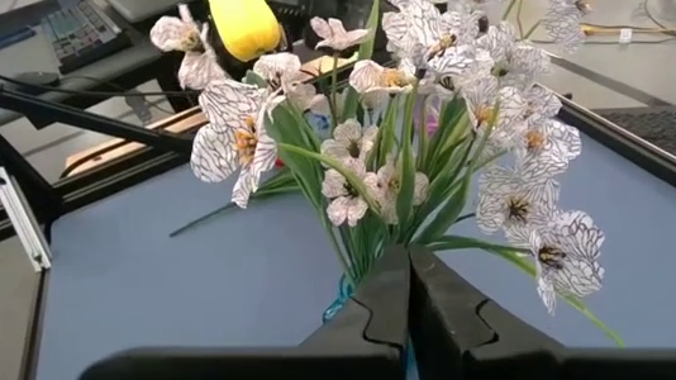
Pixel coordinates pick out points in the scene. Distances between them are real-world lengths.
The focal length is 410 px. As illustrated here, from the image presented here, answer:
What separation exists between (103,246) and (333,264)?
341mm

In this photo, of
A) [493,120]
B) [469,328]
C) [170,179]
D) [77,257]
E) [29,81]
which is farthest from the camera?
[29,81]

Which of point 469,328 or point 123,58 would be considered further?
point 123,58

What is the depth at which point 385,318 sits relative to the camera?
0.215ft

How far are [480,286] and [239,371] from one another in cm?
42.1

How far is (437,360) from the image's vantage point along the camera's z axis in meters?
0.071

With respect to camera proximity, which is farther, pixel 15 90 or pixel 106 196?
pixel 106 196

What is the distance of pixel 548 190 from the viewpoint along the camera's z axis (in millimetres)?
169

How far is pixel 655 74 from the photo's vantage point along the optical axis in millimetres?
1899

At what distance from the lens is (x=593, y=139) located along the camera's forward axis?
1.749 ft

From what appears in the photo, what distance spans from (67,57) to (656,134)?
1309 mm

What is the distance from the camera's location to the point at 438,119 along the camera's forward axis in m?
0.167

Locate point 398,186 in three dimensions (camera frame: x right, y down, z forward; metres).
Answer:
(0.025, -0.001, 0.170)

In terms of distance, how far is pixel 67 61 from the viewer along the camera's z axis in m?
0.921

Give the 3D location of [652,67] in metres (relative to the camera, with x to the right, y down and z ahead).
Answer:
(1.587, -0.618, 1.937)

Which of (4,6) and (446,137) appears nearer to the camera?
(446,137)

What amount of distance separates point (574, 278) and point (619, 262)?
31.5 centimetres

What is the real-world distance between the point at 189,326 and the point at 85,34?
0.855 metres

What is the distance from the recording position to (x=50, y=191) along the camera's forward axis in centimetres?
65.1

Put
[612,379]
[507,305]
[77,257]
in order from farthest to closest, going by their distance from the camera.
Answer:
[77,257] → [507,305] → [612,379]

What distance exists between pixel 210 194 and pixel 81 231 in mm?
197

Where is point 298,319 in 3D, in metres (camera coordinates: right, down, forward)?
(-0.041, 0.138, 0.438)

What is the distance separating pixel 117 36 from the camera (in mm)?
948
